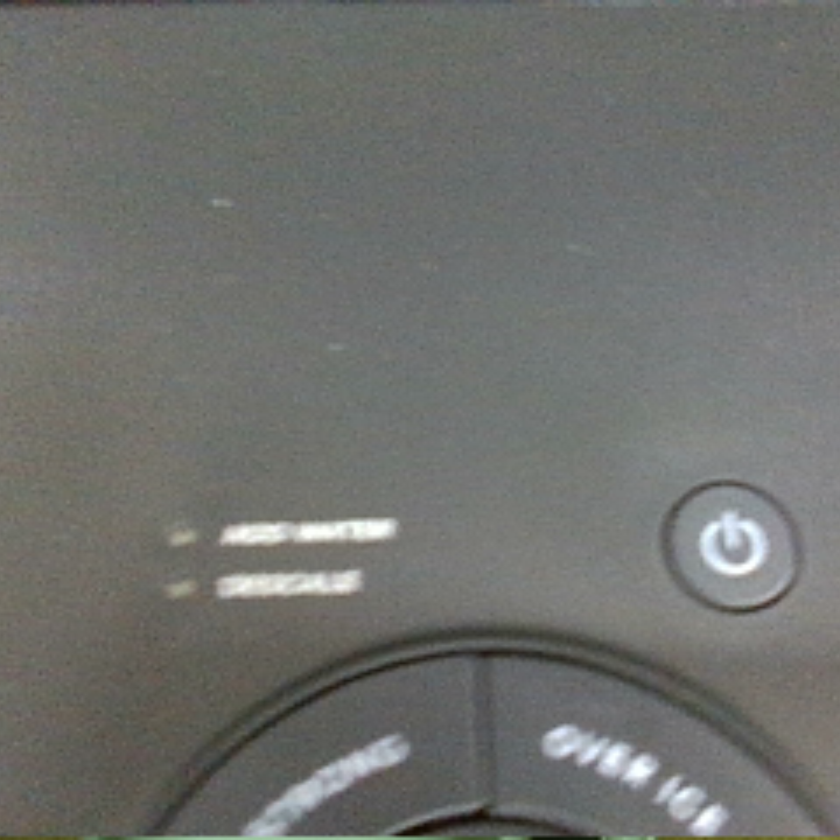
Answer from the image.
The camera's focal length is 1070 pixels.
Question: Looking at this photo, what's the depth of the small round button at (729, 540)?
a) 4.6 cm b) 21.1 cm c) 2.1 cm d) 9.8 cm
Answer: d

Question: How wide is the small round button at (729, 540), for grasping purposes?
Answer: 1.2 cm.

